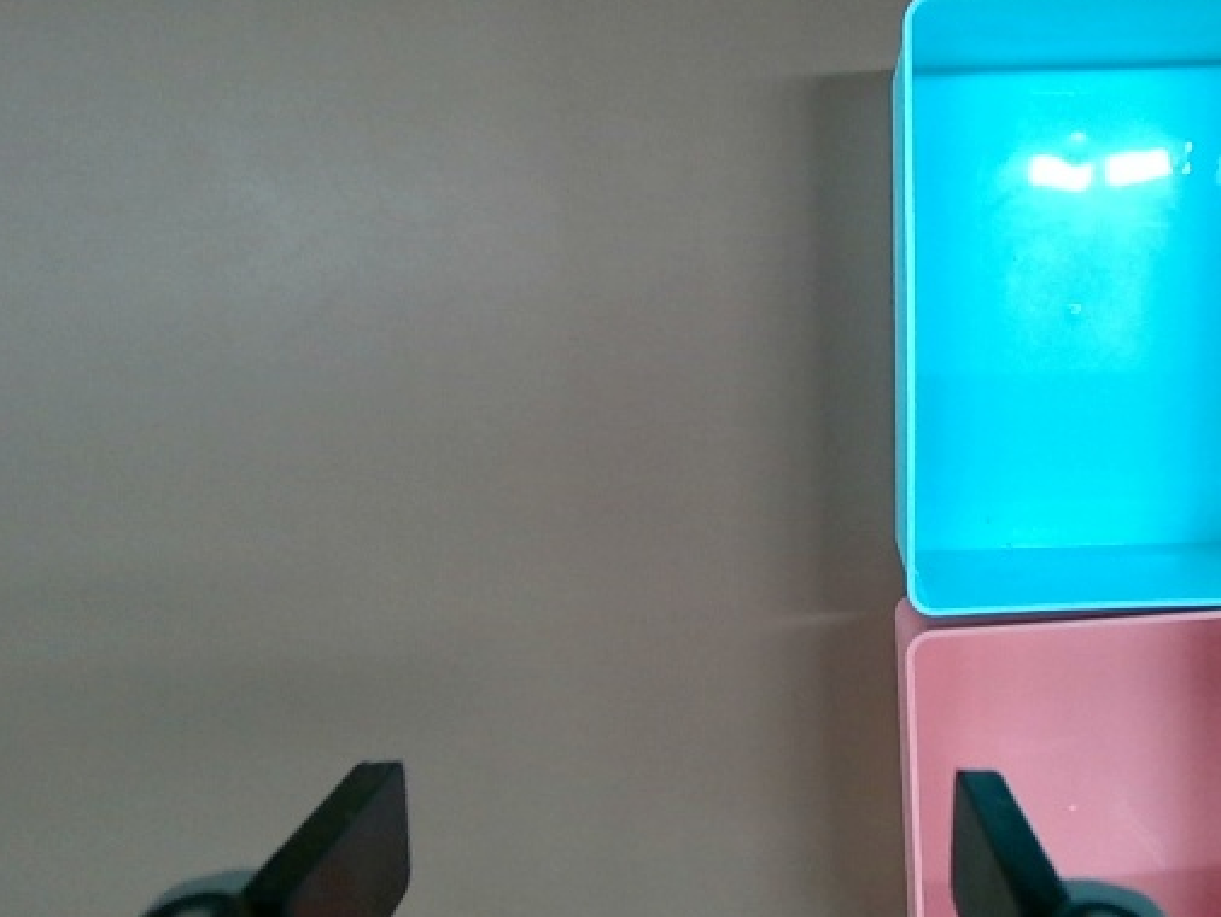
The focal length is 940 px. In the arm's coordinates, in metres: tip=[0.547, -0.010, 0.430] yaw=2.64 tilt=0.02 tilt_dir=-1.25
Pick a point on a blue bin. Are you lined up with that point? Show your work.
Blue bin: at (901, 300)
Going straight down, the gripper lands at: (734, 474)
Offset right in the picture: about 0.096 m
Offset up in the picture: about 0.104 m
Picture right, in the arm's axes = (cos(yaw), sin(yaw)) = (cos(2.64), sin(2.64)) = (-0.877, 0.481)
Picture up, in the arm's axes = (-sin(yaw), cos(yaw)) = (-0.481, -0.877)
Move = offset right * picture right + offset up * picture up = 0.096 * (-0.877, 0.481) + 0.104 * (-0.481, -0.877) = (-0.134, -0.045) m
Goal = tip + move = (0.547, -0.010) + (-0.134, -0.045) = (0.413, -0.055) m
Distance to move = sqrt((-0.134)^2 + (-0.045)^2) = 0.141 m
Lined up (within 0.02 m)? 0.141 >= 0.02, so no
